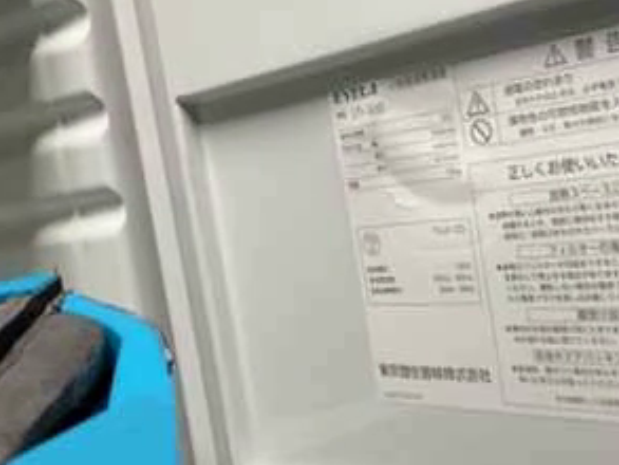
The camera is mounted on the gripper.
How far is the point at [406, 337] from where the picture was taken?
337 mm

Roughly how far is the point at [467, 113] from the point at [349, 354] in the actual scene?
107 mm

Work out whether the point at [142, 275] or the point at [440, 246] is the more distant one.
the point at [142, 275]

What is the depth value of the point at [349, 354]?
357 mm

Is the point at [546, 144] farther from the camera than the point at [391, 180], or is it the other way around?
the point at [391, 180]

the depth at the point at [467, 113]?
301 mm

